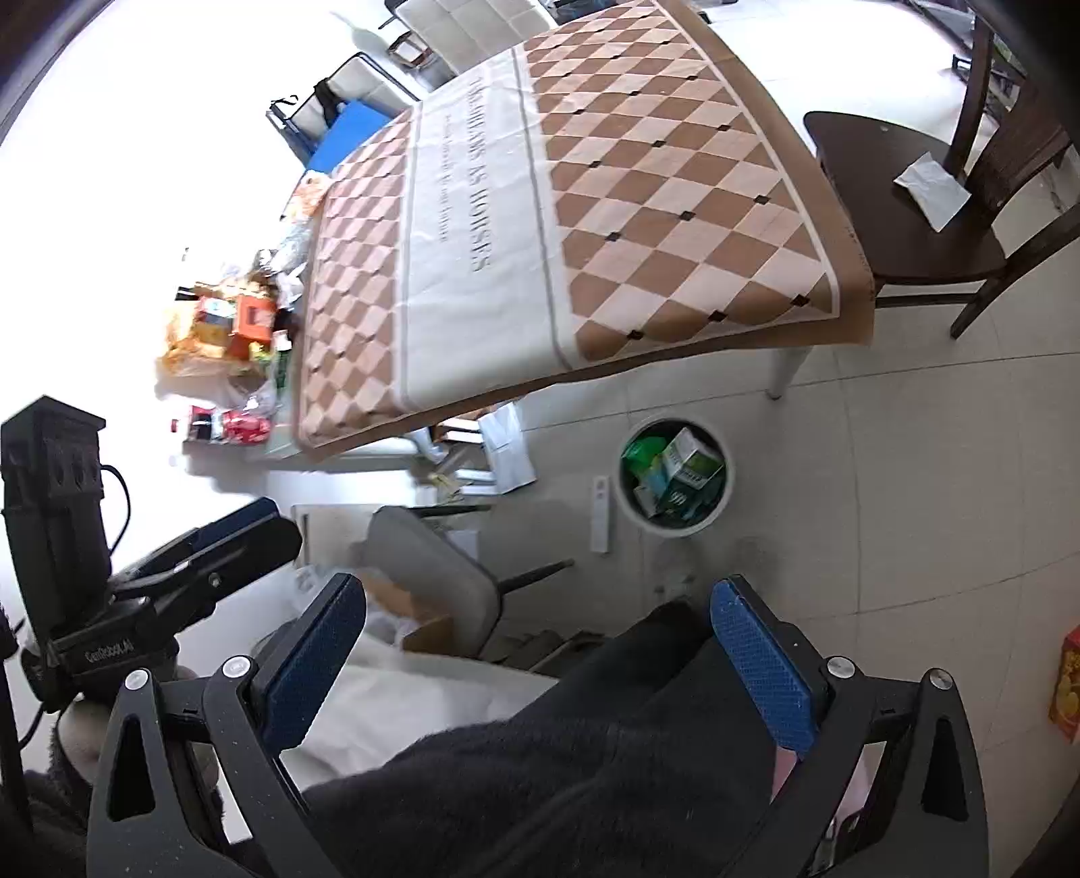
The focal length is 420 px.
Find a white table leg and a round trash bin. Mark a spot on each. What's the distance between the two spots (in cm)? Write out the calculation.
White table leg: pixel (785, 364), depth: about 58.9 cm
Round trash bin: pixel (665, 425), depth: about 79.5 cm
Offset across the image: about 18.1 cm
Depth offset = 79.5 - 58.9 = 20.6 cm
Straight-line distance = sqrt(offset across the image^2 + depth offset^2) = sqrt(18.1^2 + 20.6^2) = 27.4 cm
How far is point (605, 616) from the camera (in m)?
1.059
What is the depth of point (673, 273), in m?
0.348
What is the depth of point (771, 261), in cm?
30.0
